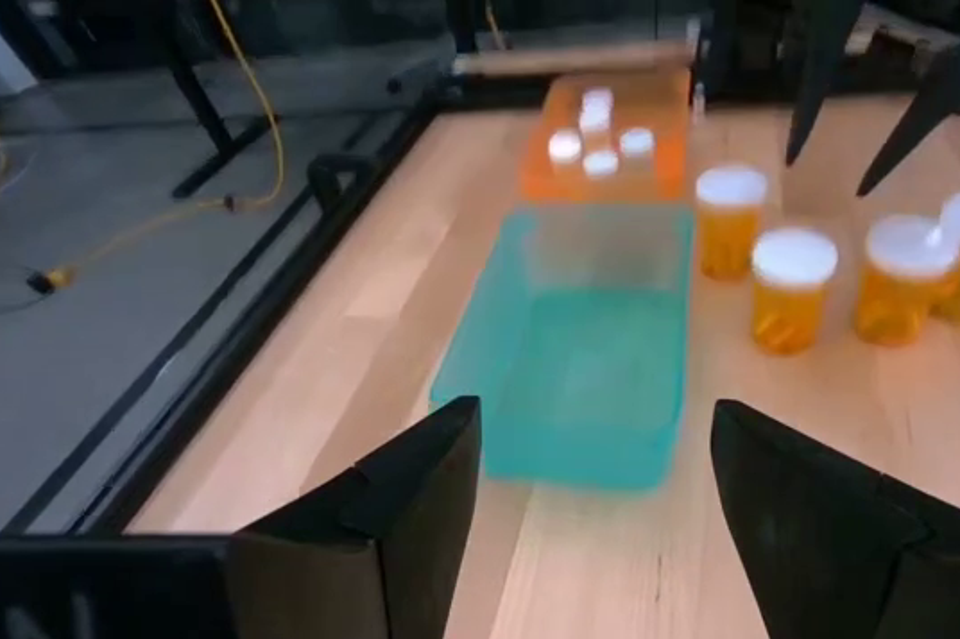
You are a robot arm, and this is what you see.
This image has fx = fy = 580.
Question: Report fingertip-to-teal bin seen at (568, 342) range. (Unit: cm)
Answer: Looks like 29.0 cm.

Question: i need the depth for the white round bottle cap seen at (796, 251)
(Unit: cm)
Answer: About 33.2 cm from the camera.

Question: what's the side-to-side gap from the fingers to the white round bottle cap seen at (796, 251)
(Unit: cm)
Answer: Roughly 13.1 cm to the right for the white round bottle cap seen at (796, 251).

